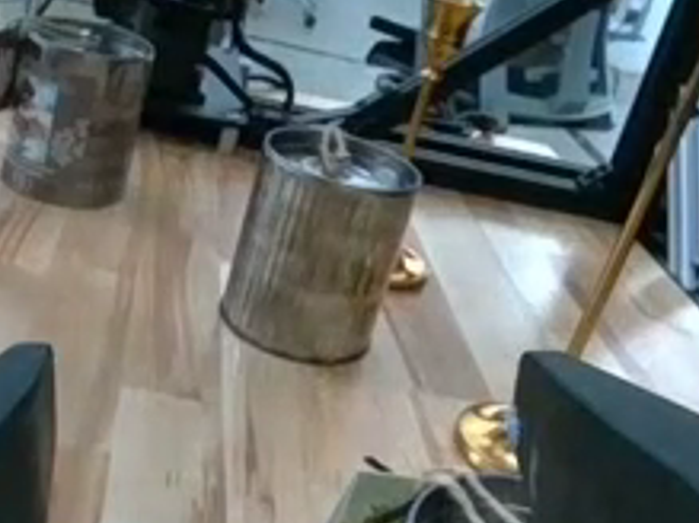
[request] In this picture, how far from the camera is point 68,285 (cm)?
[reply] Along the camera's viewing axis, point 68,285 is 49.0 centimeters out.
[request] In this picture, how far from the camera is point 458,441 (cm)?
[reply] Along the camera's viewing axis, point 458,441 is 47.3 centimeters out.
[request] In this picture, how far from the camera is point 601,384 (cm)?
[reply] Along the camera's viewing axis, point 601,384 is 9.8 centimeters out.
